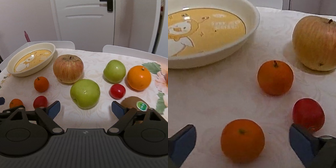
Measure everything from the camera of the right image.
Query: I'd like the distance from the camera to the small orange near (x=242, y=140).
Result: 156 millimeters
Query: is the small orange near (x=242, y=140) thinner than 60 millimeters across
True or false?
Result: true
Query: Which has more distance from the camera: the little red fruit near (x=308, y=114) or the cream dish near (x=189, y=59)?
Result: the cream dish
